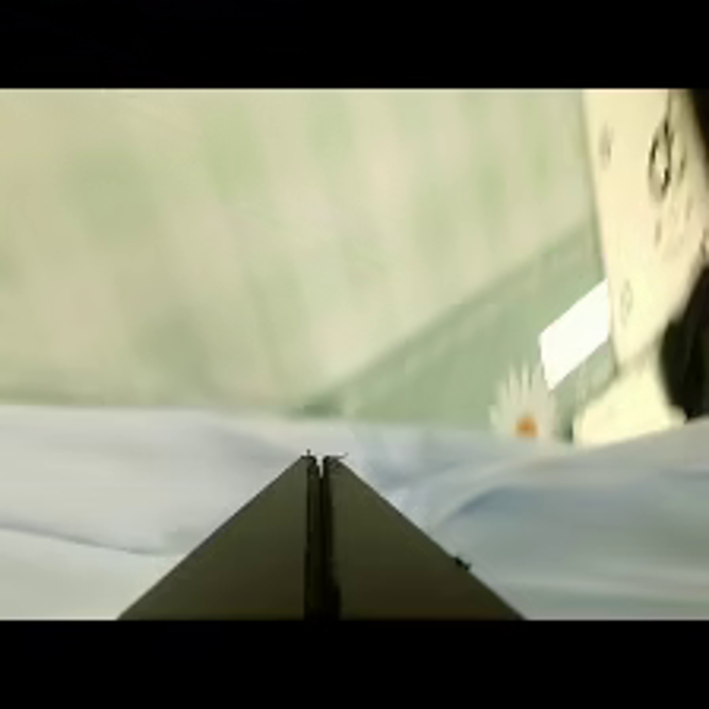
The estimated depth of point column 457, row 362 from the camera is 57.7 centimeters.
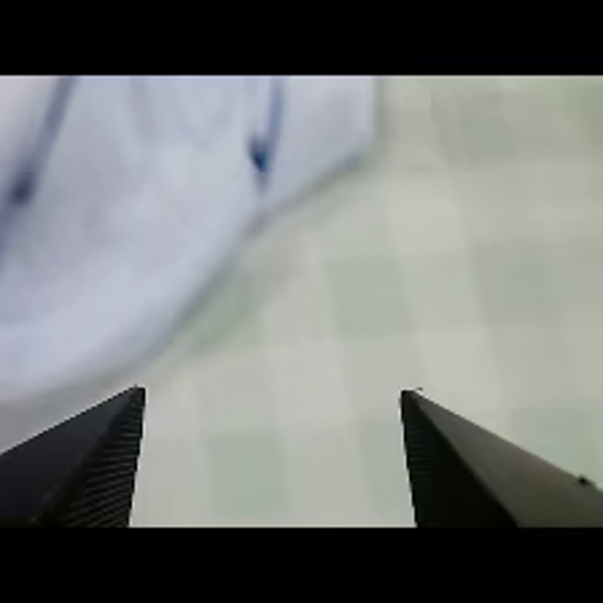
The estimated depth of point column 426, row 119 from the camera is 35.1 centimeters.
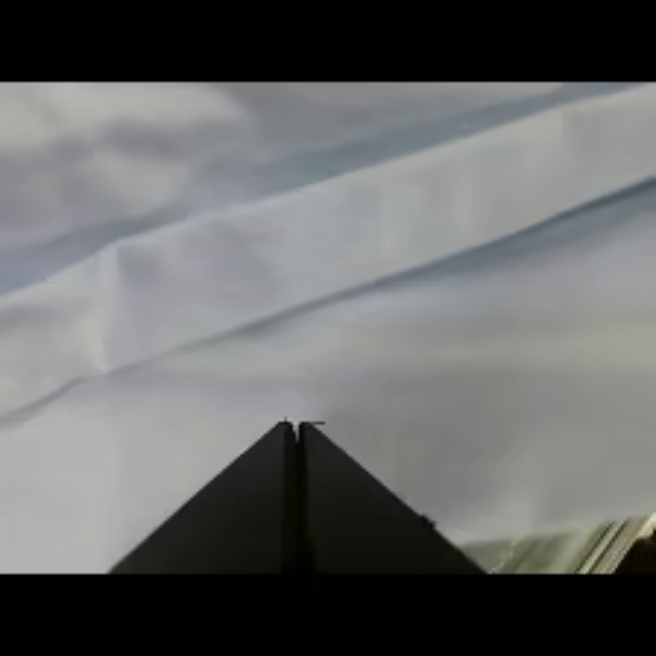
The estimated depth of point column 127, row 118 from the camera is 22.3 centimeters.
